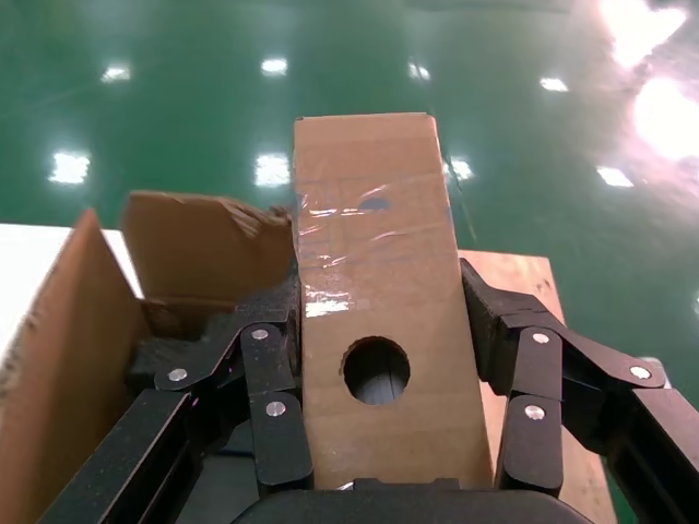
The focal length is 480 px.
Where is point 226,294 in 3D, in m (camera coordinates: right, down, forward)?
(-0.132, 0.035, 0.513)

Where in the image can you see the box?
[377, 307]

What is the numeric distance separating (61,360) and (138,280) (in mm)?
142

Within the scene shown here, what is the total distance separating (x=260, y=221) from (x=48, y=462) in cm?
25.1

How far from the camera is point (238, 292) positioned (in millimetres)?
510

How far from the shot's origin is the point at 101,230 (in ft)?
1.361

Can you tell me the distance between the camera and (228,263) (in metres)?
0.477

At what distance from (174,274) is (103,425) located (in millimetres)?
155

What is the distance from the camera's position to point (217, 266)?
48.0cm

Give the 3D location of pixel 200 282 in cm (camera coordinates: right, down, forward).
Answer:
(-15.5, 2.1, 49.6)

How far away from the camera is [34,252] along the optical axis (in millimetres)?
601

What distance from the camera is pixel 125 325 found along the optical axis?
0.477m

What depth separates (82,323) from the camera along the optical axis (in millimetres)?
391

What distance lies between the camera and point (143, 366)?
0.478 m
